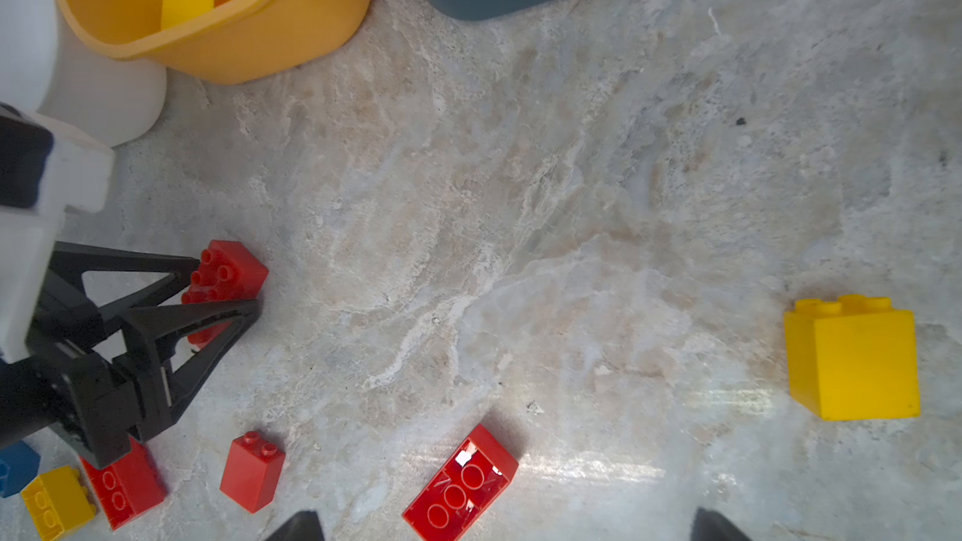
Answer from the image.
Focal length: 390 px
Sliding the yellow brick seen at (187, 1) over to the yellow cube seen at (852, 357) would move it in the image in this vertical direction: down.
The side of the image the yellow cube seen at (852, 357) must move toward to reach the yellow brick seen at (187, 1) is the left.
